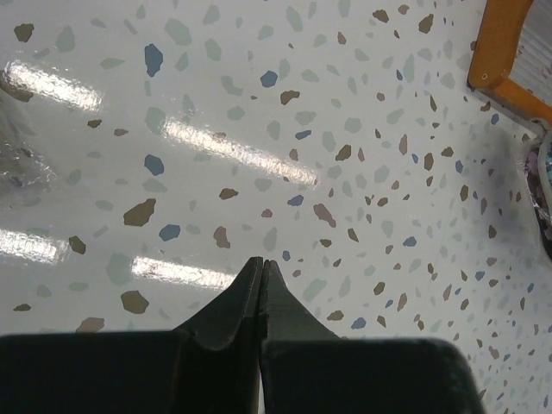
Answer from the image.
Need depth of point (224, 54) from the camera. Roughly is fine.
Answer:
~0.25 meters
Depth of point (453, 247) from the viewer? Roughly is fine.
Answer:
~0.39 meters
Is the distance from the camera to point (503, 195) smaller than the distance from the camera to point (289, 142)? Return a boolean.
Answer:
false
